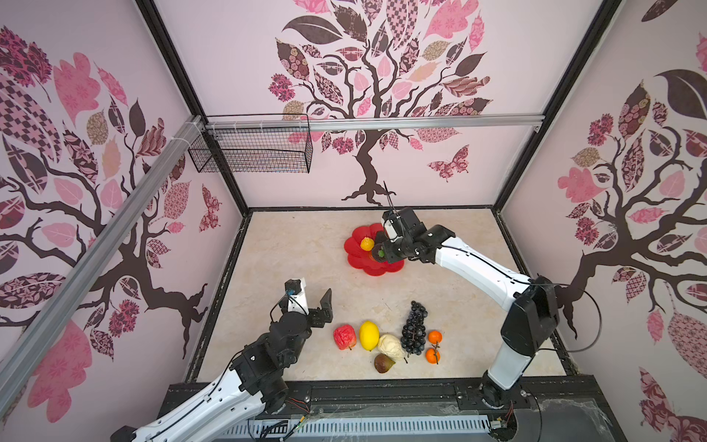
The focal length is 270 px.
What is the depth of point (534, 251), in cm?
104.7
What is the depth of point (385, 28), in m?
0.75
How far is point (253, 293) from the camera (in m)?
0.97
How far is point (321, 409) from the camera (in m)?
0.73
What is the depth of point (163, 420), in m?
0.47
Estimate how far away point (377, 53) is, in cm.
79.6
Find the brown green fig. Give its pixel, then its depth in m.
(383, 363), 0.773 m
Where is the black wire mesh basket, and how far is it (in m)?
(248, 142), 0.952 m
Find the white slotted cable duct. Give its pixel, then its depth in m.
(478, 427), 0.712 m
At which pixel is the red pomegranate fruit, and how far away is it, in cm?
(345, 336), 80.7 cm
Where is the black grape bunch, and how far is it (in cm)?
(413, 334), 84.1 cm
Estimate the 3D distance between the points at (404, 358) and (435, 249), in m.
0.42
